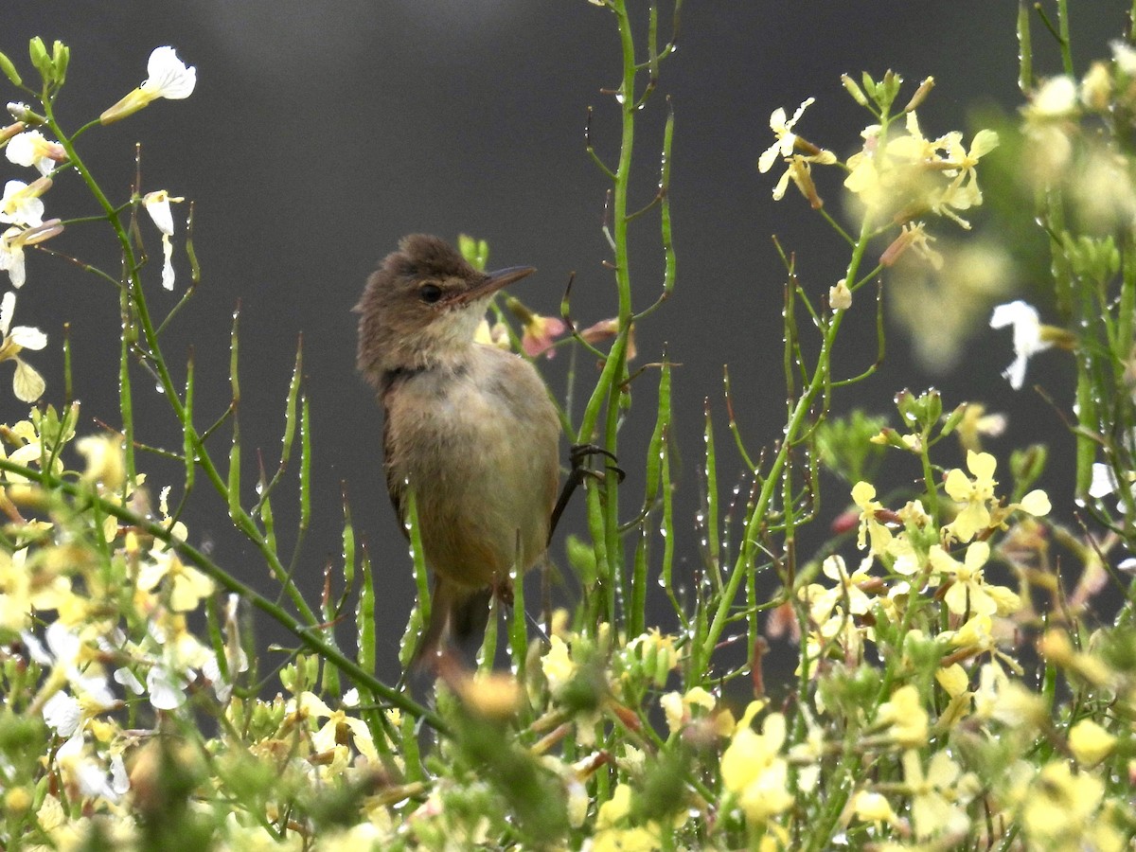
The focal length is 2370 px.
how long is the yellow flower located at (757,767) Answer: 2.4 centimeters
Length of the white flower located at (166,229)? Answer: 2.7 centimeters
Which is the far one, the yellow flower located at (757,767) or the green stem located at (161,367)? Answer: The green stem
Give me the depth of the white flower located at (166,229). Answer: 62.8 centimeters
